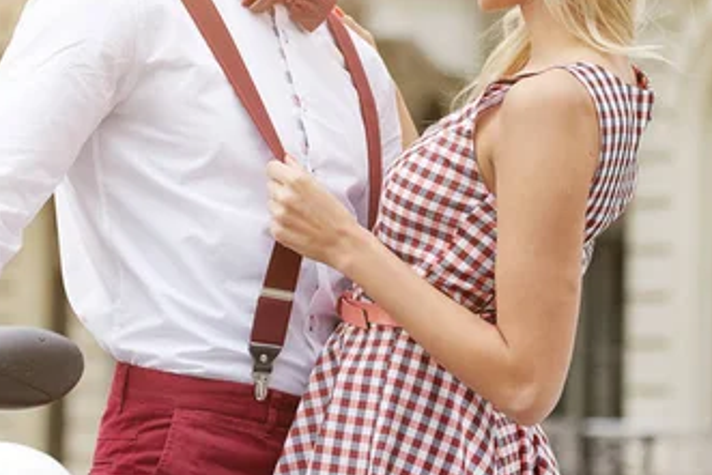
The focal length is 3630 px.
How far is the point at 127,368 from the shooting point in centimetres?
374

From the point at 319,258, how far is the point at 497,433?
0.25m

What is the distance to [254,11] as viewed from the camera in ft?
13.0

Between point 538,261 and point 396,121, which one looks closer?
point 538,261

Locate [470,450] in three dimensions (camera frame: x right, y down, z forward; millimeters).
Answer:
(111, 207, 3531)

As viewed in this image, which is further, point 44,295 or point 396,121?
point 44,295

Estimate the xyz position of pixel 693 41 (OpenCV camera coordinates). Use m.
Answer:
(1.89, -1.09, 20.30)

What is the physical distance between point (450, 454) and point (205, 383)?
0.28m

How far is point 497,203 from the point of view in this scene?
3442 millimetres

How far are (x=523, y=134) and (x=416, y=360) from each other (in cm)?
27

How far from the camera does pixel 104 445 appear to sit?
3.72 metres

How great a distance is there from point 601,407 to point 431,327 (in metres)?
18.3

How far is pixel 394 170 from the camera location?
3.64 m

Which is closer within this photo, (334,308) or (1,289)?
(334,308)

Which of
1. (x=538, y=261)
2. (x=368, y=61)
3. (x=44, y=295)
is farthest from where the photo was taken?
(x=44, y=295)

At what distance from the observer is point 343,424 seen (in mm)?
3536

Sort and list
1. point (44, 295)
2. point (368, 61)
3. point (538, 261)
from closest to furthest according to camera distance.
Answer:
point (538, 261), point (368, 61), point (44, 295)

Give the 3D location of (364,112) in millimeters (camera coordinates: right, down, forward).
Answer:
(10, -139, 4037)

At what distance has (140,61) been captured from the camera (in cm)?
372

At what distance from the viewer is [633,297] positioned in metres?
21.0

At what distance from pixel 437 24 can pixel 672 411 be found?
3.50m

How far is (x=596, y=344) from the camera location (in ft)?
71.3

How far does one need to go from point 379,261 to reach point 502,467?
0.25m
